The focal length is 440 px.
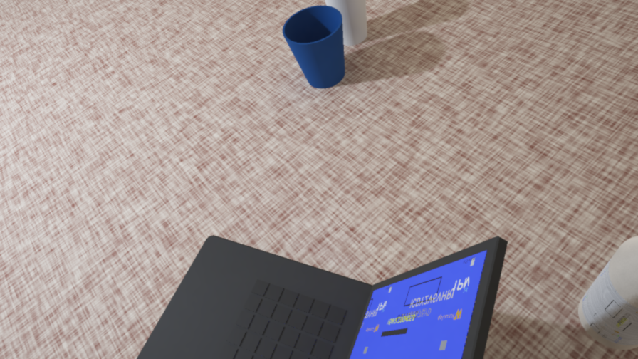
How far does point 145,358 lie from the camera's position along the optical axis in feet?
1.56

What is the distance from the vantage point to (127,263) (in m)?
0.57

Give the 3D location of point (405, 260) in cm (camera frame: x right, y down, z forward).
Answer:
(9.7, 9.0, 48.7)

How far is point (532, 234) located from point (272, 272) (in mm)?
290

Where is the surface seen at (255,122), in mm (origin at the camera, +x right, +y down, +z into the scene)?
(-98, -88, 668)

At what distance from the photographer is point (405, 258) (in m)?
0.49

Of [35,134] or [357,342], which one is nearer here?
[357,342]

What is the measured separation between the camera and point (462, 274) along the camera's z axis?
0.30 meters

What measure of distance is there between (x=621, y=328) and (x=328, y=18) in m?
0.52

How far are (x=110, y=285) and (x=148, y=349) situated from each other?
0.12 metres

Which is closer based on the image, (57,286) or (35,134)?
(57,286)

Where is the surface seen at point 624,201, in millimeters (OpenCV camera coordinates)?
(328, 24, 469)

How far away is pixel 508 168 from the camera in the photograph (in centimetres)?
52.4

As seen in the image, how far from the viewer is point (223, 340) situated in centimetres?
46.8

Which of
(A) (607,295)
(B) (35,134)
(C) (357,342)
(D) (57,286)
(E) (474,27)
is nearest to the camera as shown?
(A) (607,295)

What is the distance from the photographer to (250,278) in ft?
1.65

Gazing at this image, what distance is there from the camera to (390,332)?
0.36 m

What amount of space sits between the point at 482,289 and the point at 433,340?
0.170 feet

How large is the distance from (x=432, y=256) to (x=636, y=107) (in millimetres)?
317

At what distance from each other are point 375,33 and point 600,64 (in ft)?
1.08

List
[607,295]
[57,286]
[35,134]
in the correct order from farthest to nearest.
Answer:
[35,134], [57,286], [607,295]

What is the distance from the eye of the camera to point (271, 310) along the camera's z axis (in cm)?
47.4
